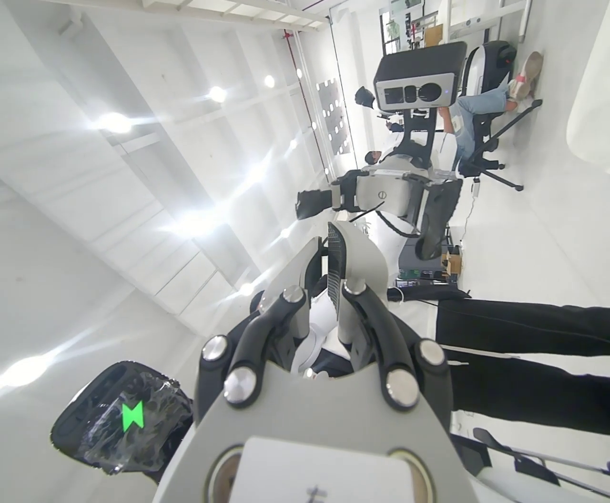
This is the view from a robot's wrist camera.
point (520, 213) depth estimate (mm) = 1942
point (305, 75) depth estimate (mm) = 4976
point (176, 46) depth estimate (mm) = 2903
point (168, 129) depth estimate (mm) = 2819
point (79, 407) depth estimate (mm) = 402
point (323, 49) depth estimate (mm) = 5025
